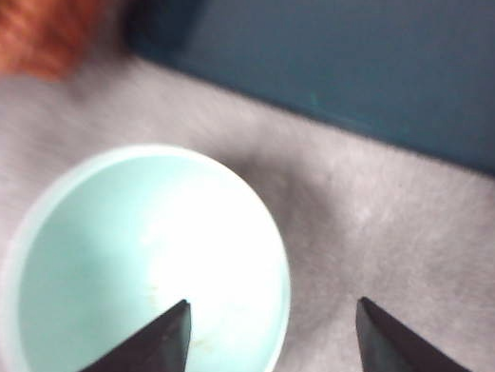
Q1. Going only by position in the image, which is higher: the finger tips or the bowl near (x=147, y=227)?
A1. the bowl near (x=147, y=227)

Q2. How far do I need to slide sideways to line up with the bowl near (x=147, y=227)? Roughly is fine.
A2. 0.07 meters left

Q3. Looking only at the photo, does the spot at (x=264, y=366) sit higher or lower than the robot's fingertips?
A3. lower

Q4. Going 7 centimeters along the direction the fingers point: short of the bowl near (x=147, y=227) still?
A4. yes

